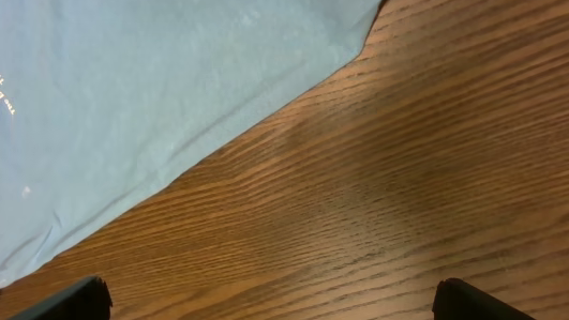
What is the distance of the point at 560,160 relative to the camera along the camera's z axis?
0.178m

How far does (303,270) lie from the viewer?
0.747 ft

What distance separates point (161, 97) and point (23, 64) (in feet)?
0.360

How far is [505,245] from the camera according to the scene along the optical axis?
195 millimetres

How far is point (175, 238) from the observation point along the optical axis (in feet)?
0.804

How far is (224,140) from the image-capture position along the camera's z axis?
216mm

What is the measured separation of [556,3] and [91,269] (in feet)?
1.115

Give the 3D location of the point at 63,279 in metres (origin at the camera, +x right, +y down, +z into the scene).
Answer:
(-0.188, 0.102, 0.283)

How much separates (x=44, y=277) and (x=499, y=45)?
1.204ft

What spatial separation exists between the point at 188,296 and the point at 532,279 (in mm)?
222

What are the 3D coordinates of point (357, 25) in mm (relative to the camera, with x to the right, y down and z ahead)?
(37, -70, 183)

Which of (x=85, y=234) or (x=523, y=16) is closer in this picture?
(x=523, y=16)

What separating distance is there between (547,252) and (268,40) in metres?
0.191

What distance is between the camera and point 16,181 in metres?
0.264

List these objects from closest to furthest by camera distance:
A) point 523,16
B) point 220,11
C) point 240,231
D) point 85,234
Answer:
point 523,16 → point 220,11 → point 240,231 → point 85,234

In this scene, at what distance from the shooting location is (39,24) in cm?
22.5

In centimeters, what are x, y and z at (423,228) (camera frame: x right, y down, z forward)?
(8.0, 4.0, 20.3)

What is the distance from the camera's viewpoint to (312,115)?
200mm

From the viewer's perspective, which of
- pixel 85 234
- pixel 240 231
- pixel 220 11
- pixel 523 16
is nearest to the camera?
pixel 523 16

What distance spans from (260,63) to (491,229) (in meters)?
0.158

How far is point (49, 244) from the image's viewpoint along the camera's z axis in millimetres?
273

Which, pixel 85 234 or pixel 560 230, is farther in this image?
pixel 85 234

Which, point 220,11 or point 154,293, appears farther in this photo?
point 154,293
